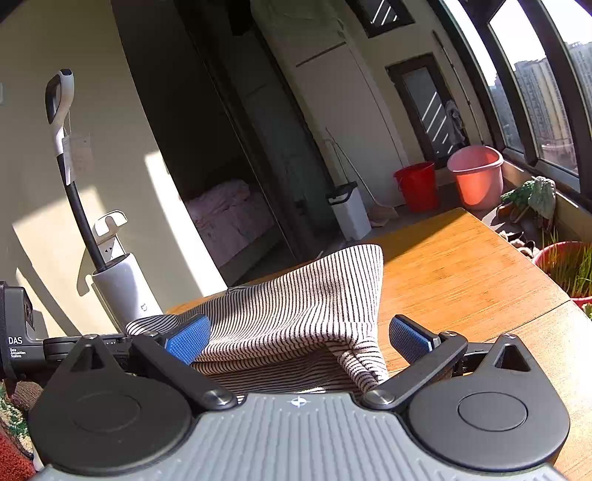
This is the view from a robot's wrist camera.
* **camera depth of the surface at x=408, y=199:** 1.925 m.
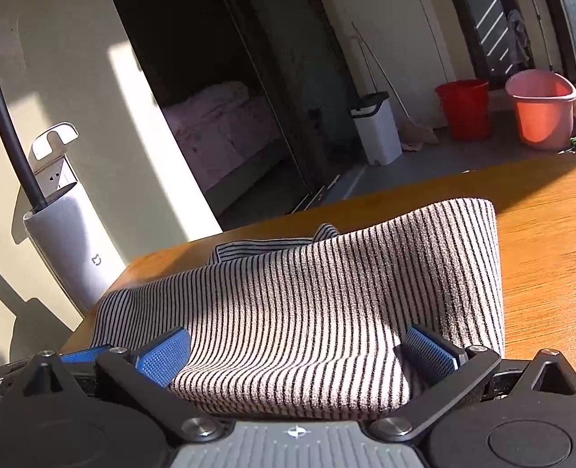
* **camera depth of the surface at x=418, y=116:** 1.941 m.
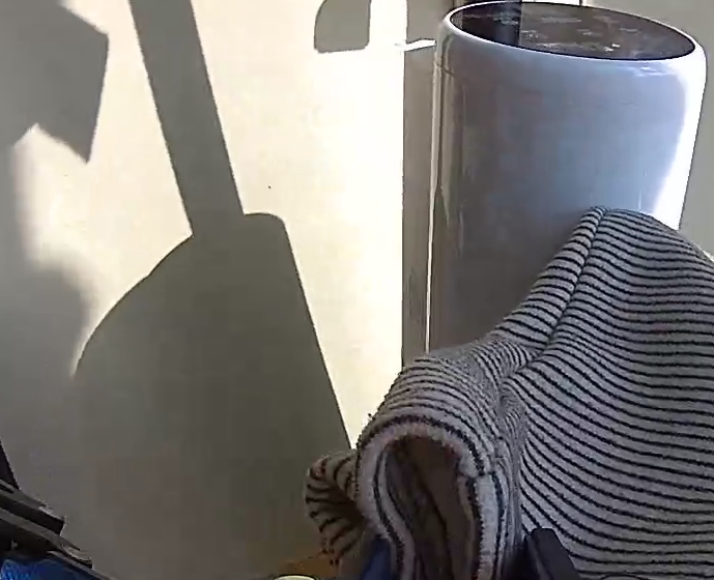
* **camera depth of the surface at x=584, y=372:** 0.175 m.
